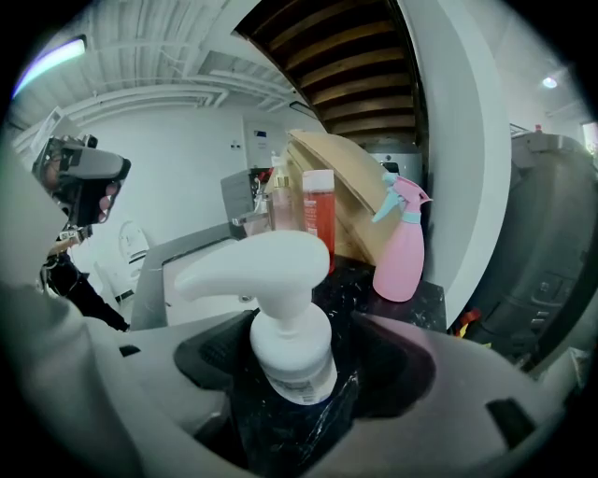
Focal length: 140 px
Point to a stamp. Not in view
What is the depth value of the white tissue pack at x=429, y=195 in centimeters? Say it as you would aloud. Not in view
